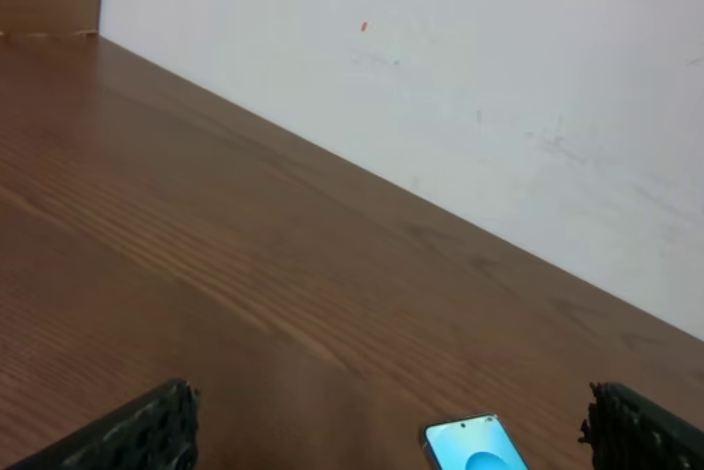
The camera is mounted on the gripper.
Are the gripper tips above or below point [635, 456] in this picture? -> above
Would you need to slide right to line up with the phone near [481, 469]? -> yes
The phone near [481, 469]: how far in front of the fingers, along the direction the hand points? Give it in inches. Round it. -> 5 inches
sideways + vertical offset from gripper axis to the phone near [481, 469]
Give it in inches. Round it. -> right by 2 inches; down by 7 inches
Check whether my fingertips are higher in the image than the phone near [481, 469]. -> yes
